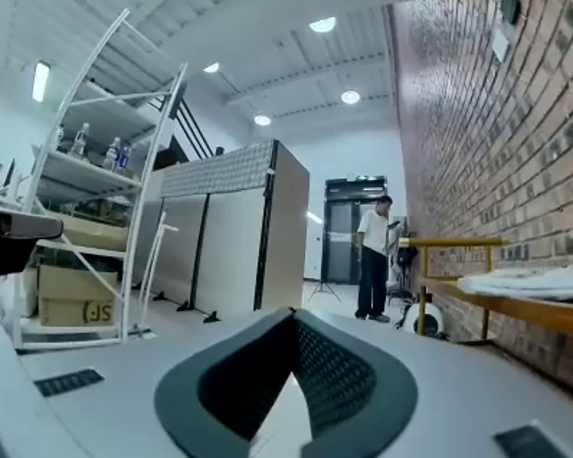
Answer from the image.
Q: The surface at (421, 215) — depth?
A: Approximately 2.89 m
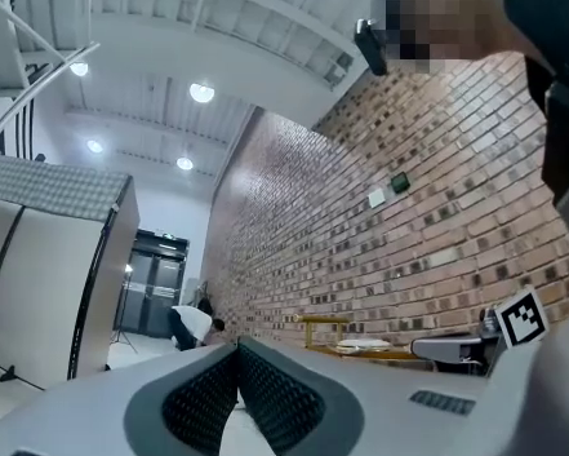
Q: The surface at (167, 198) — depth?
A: Approximately 5.78 m
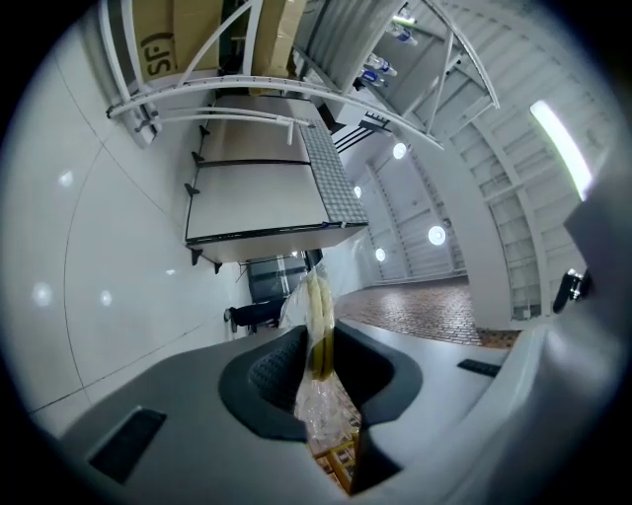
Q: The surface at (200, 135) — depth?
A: Approximately 1.21 m
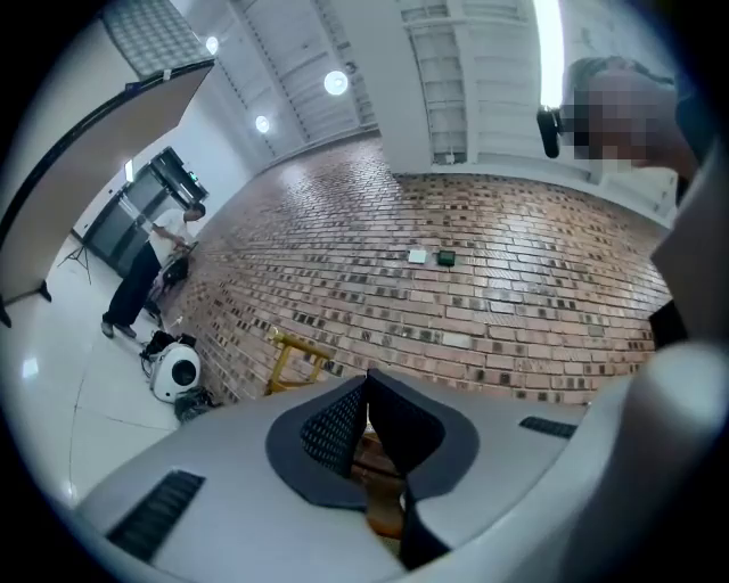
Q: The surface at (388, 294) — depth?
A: Approximately 0.84 m
